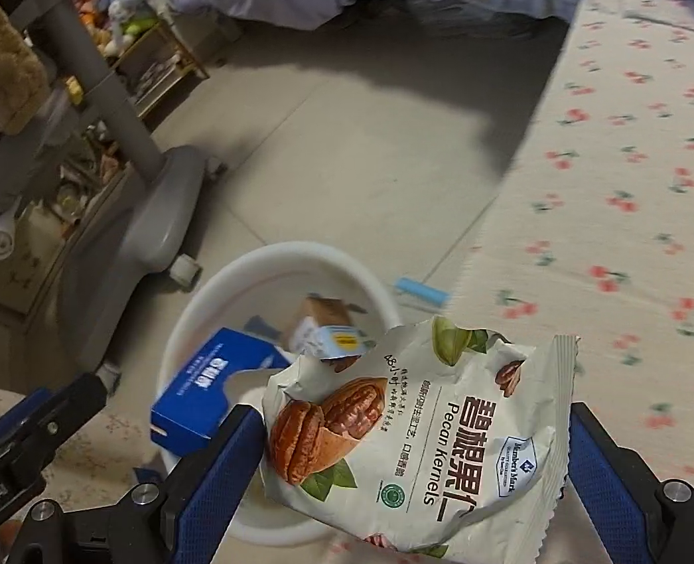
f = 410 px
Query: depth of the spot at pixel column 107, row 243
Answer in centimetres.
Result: 88.3 centimetres
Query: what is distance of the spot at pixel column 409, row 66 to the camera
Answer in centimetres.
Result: 81.7 centimetres
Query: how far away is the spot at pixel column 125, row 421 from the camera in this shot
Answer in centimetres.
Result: 53.3 centimetres
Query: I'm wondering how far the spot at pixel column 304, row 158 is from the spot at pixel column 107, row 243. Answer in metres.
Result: 0.530 metres
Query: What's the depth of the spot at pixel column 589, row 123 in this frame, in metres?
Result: 0.197 metres
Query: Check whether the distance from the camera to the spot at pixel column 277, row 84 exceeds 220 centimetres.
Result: no
